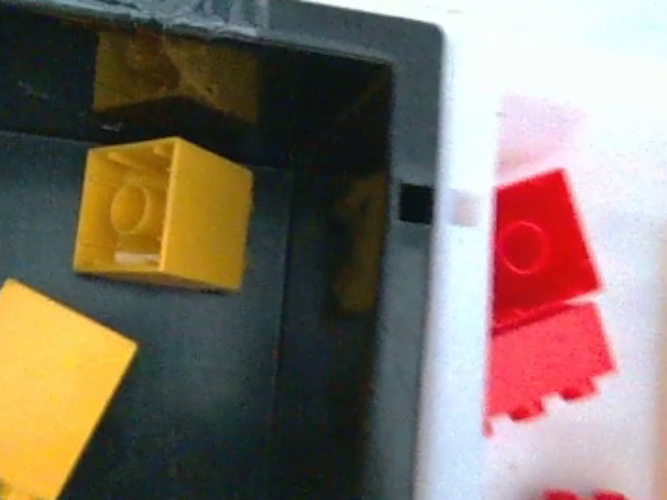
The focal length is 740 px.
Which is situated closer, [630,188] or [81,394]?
[81,394]

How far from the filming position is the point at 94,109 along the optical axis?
16.9 cm

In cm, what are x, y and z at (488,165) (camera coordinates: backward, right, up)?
(-13.8, 2.8, 1.5)

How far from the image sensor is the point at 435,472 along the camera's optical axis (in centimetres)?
12.7

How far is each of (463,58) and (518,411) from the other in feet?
0.300

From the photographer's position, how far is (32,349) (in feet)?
0.499

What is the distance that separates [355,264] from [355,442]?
0.115 ft

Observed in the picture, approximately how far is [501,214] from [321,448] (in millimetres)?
70

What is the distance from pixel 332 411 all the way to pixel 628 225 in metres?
0.127

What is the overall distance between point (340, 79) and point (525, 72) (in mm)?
35

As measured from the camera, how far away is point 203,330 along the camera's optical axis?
19.4 centimetres

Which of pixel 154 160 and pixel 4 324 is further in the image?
pixel 154 160

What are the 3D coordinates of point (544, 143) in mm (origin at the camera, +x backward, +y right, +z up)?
(-168, 47, 24)

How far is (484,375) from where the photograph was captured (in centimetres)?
13.2

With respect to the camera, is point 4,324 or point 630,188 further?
point 630,188

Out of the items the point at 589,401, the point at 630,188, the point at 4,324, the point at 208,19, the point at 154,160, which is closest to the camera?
the point at 208,19

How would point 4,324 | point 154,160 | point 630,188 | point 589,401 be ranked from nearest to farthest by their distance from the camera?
point 4,324, point 154,160, point 630,188, point 589,401

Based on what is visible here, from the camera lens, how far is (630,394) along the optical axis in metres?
0.227

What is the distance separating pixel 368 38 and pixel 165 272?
6.9 cm

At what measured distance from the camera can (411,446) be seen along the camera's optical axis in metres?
0.127

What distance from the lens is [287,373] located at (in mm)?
187

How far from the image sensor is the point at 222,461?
0.625ft

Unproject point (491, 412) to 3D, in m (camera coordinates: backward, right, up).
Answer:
(-0.180, 0.038, -0.040)
